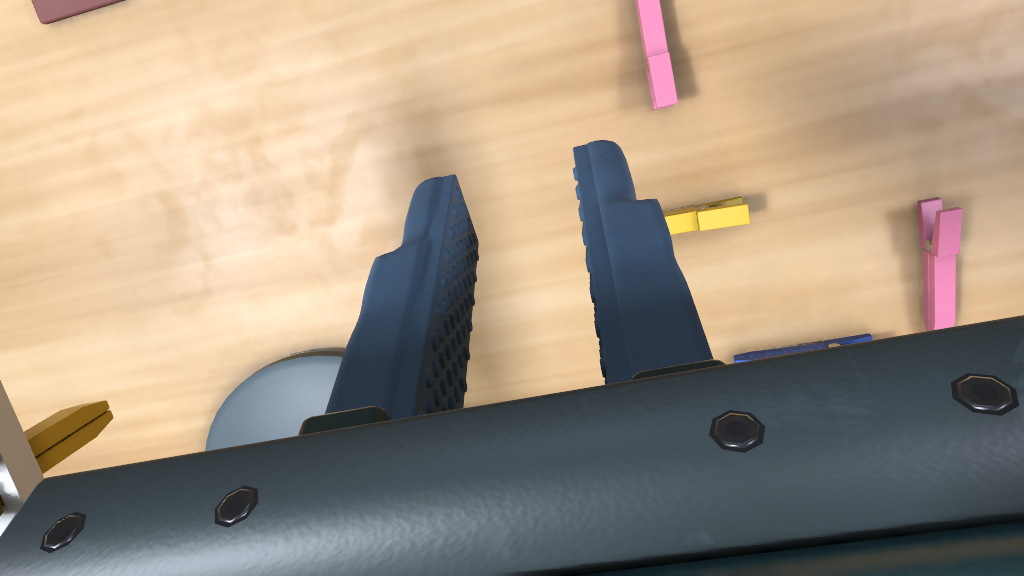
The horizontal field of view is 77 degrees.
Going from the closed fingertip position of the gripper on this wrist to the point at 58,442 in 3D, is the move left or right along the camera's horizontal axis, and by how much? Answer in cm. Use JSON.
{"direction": "left", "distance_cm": 15.0}

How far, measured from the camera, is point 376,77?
0.336 m

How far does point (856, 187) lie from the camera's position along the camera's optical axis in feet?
1.071

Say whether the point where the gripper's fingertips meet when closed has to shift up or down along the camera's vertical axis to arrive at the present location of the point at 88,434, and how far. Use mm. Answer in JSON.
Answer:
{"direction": "down", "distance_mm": 71}

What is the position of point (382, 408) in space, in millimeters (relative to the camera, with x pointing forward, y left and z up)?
(88, 18, -16)

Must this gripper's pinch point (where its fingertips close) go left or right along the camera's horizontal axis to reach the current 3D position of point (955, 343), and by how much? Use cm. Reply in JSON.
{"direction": "right", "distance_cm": 3.9}

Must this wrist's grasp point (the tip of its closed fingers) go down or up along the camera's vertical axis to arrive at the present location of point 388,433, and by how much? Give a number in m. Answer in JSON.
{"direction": "down", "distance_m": 0.037}

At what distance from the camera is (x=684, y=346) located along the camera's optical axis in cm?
8.6

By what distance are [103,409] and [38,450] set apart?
1.11 inches

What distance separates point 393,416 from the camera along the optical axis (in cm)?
9.0

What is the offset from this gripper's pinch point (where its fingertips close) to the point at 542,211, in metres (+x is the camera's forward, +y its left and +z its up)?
(0.197, -0.014, 0.020)

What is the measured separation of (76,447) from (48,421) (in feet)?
0.040

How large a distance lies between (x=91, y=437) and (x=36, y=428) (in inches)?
0.67

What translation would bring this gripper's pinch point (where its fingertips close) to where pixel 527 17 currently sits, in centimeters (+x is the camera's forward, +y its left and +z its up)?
(16.8, -0.5, 11.3)

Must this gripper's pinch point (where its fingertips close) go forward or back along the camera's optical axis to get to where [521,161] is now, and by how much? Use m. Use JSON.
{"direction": "forward", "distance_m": 0.190}

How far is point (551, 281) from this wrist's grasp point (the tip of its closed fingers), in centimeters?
20.9

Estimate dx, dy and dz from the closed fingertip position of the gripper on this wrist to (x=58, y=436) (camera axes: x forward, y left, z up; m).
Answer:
(0.057, 0.150, -0.070)

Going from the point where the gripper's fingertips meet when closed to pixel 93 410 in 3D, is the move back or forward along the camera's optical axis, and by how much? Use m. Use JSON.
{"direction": "forward", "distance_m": 0.072}

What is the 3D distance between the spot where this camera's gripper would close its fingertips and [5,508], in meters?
0.176

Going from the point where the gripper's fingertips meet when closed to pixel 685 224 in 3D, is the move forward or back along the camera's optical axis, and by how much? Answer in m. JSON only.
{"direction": "forward", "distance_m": 0.176}
